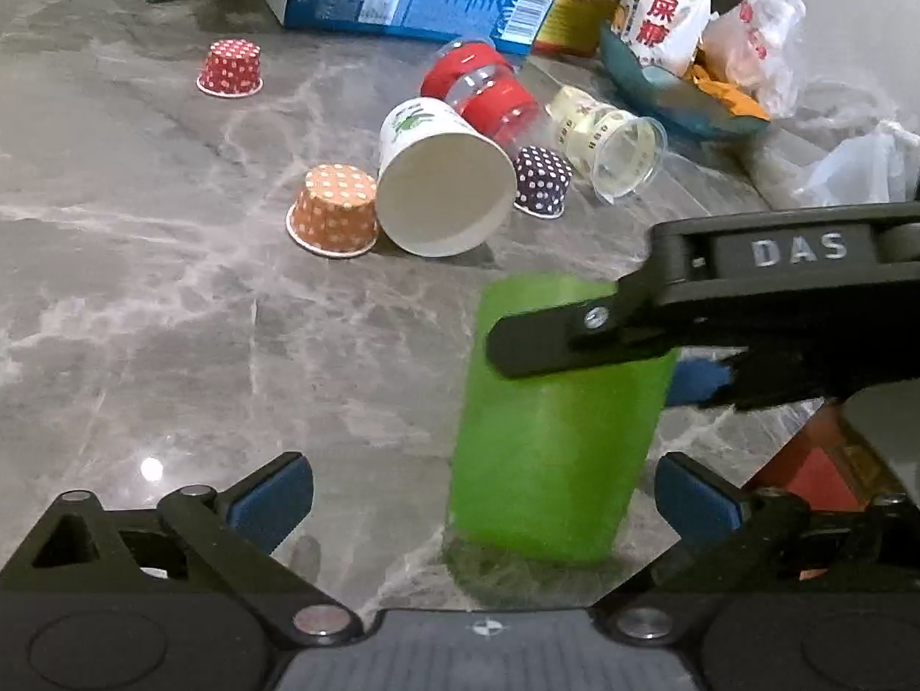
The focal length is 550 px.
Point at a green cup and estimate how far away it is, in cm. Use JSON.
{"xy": [549, 453], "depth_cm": 14.7}
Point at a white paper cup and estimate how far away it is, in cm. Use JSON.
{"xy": [443, 181], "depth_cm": 26.3}
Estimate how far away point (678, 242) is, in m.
0.103
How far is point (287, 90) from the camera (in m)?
0.363
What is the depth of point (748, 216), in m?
0.099
